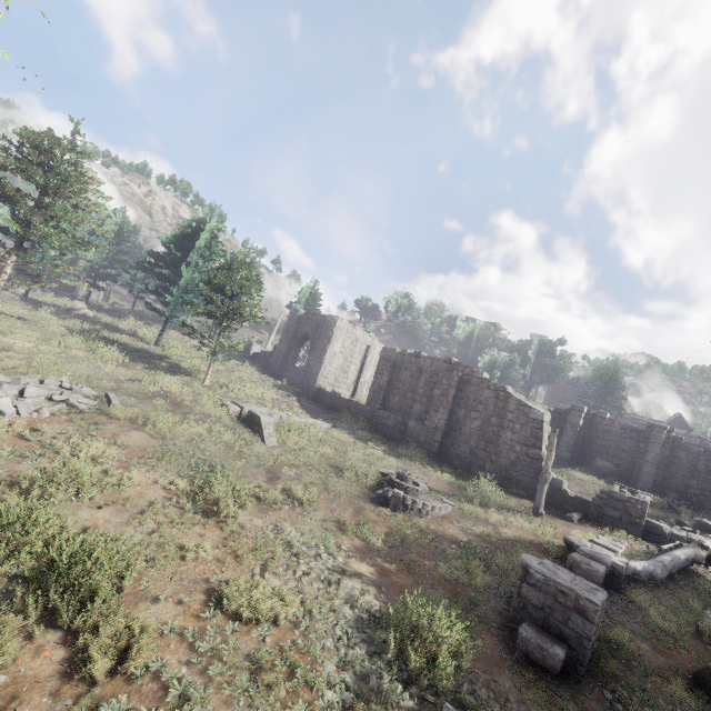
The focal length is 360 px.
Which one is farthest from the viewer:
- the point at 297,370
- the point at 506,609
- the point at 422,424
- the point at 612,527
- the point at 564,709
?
the point at 297,370

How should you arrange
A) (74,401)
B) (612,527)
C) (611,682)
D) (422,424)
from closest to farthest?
(611,682) < (74,401) < (612,527) < (422,424)

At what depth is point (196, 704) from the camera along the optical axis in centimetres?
489

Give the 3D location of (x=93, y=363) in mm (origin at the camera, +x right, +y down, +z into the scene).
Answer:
(-12557, 400, 17062)

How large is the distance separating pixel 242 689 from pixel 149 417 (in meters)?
9.50

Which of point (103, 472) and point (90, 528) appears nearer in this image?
point (90, 528)

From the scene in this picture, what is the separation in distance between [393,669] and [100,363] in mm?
17737

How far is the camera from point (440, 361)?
22.3 m

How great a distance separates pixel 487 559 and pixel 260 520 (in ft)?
22.1

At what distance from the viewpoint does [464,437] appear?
2003cm

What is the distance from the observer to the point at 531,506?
15508mm

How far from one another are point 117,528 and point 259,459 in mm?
6312

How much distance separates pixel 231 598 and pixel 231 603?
0.11 meters

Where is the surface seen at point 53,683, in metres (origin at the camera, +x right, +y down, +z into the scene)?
(-3.99, 4.34, 4.70)

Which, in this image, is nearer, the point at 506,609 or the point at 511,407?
the point at 506,609

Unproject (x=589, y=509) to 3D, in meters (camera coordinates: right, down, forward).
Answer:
(10.16, 6.68, 15.45)

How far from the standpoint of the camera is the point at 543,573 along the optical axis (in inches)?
299

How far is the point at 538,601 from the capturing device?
294 inches

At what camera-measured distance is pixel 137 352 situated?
21938 mm

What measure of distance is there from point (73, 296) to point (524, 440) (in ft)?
150

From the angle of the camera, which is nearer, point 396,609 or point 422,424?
point 396,609

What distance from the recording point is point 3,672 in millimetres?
4668

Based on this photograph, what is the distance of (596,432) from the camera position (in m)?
23.9
